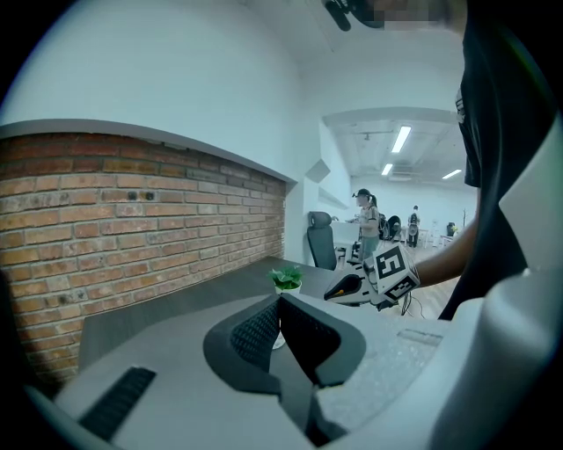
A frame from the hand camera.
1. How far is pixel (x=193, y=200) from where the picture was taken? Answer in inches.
22.6 inches
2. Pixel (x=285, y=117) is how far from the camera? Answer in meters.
0.916 meters
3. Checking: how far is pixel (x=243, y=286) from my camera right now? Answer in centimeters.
63.2 centimeters
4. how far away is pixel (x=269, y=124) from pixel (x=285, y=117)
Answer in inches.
10.7 inches
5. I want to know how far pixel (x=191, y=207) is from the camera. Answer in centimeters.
56.6 centimeters
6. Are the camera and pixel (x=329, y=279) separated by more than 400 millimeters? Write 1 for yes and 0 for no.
1
